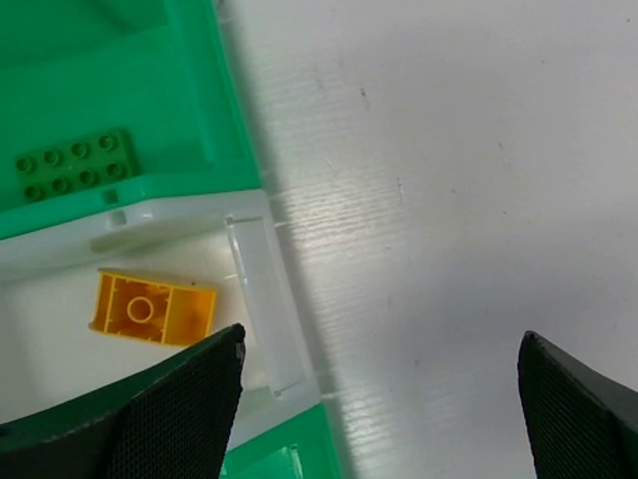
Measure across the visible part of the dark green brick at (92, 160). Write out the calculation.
Actual span: about 6.5 cm
Opposite edges: (20, 181), (132, 150)
Span in pixels = sqrt((132 - 20)^2 + (181 - 150)^2) = 116 px
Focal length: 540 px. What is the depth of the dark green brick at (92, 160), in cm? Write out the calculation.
Distance from the camera = focal length * actual span / span in pixels = 540 * 6.5 / 116 = 30.3 cm
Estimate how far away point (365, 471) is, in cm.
32.6
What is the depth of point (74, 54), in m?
0.31
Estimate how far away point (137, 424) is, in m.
0.09
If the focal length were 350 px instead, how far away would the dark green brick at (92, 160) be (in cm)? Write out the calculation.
Distance from the camera = focal length * actual span / span in pixels = 350 * 6.5 / 116 = 19.6 cm
